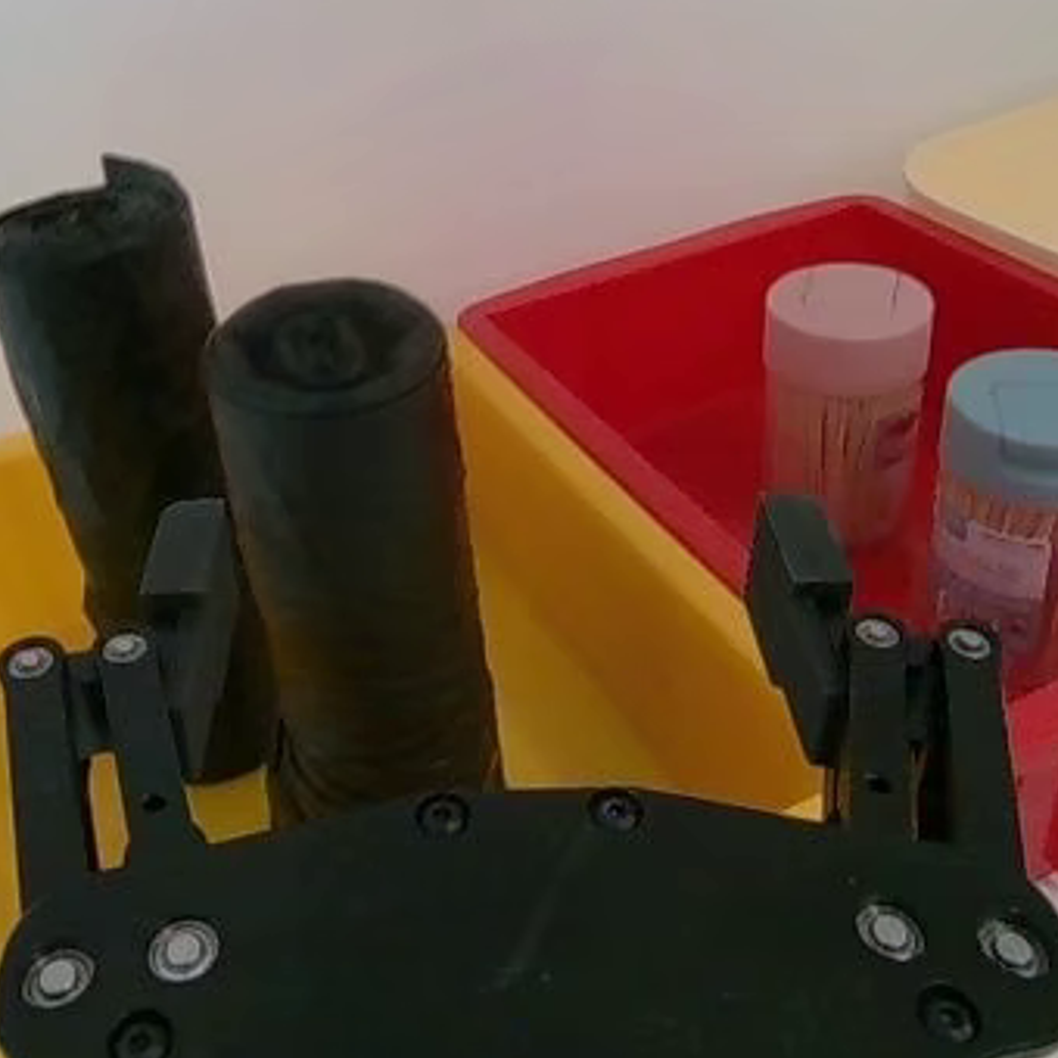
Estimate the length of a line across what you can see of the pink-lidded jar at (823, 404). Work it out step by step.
Real size ≈ 4.8 cm
Edge pixels: (767, 397), (918, 416)
Size in pixels = √((918 - 767)² + (416 - 397)²) = 152 px
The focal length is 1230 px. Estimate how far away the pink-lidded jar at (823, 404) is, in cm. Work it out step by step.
Depth = focal length × real size / size in pixels = 1230 × 4.8 / 152 = 38.8 cm
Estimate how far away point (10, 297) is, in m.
0.280
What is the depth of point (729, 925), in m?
0.106
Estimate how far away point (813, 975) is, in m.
0.102
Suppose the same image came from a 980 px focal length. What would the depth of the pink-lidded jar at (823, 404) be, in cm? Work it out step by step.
Depth = focal length × real size / size in pixels = 980 × 4.8 / 152 = 30.9 cm
